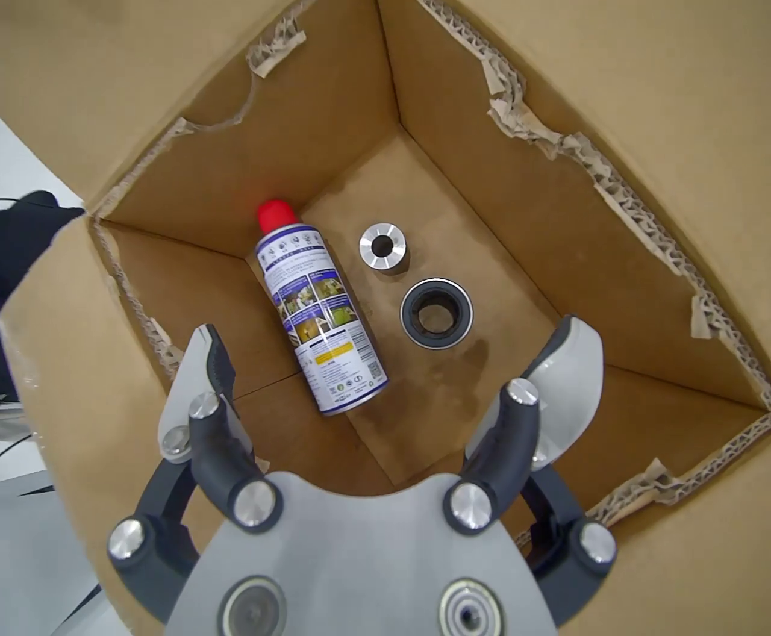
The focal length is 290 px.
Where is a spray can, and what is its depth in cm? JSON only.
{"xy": [320, 313], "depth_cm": 23.0}
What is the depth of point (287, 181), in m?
0.255
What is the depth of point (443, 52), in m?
0.142
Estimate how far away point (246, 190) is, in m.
0.235
